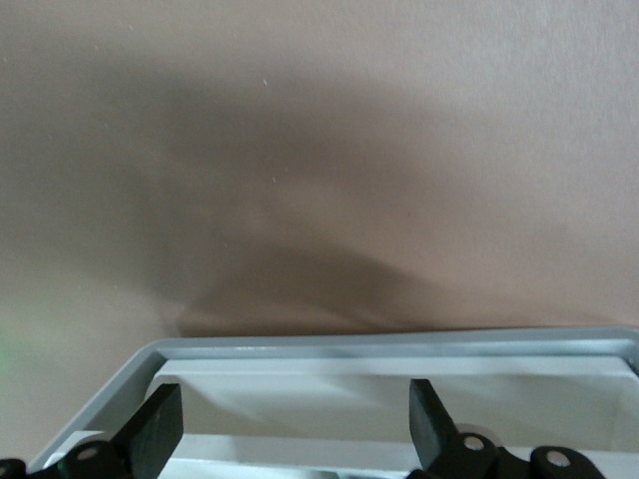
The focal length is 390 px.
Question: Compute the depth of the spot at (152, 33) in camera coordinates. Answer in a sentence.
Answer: The estimated depth of the spot at (152, 33) from the camera is 17.6 centimetres.

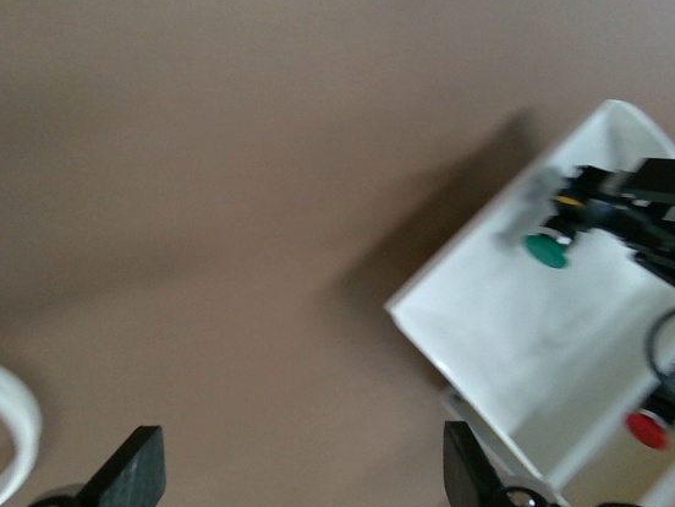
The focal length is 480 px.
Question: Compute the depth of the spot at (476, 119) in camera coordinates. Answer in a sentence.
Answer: The estimated depth of the spot at (476, 119) from the camera is 42.7 centimetres.

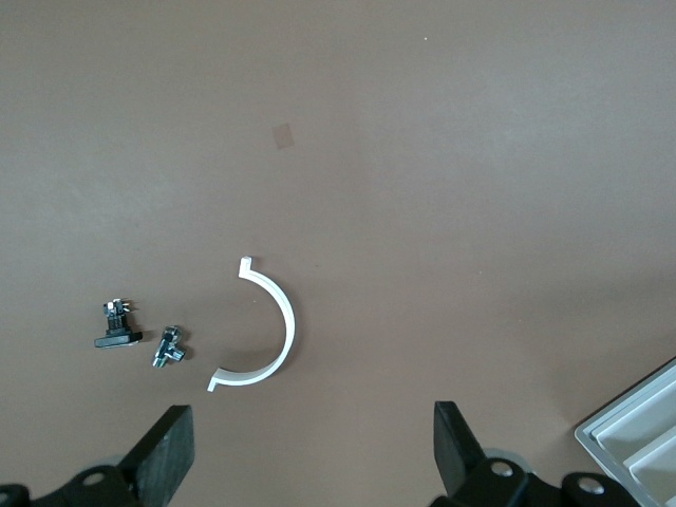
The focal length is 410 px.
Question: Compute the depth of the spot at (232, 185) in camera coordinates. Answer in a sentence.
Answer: The estimated depth of the spot at (232, 185) from the camera is 54.2 centimetres.

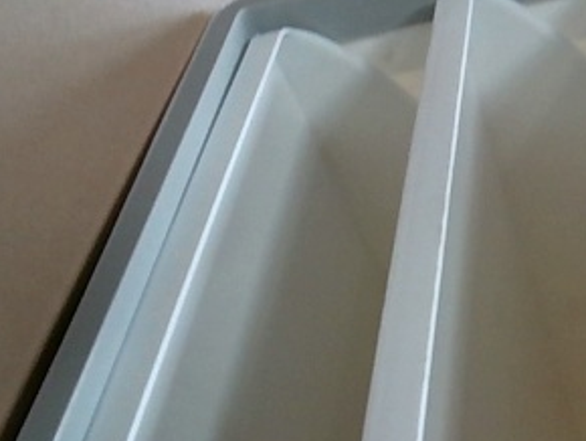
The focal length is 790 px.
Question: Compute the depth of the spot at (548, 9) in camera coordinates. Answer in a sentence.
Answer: The estimated depth of the spot at (548, 9) from the camera is 25.0 centimetres.

